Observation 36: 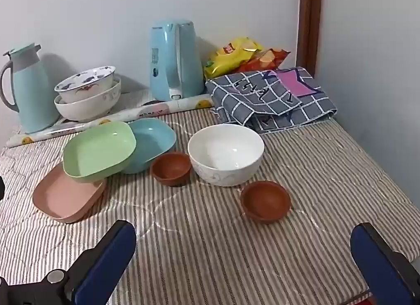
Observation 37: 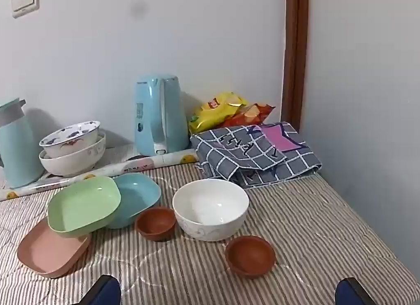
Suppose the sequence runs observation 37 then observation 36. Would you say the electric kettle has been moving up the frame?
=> Yes
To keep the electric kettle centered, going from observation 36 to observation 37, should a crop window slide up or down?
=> Down
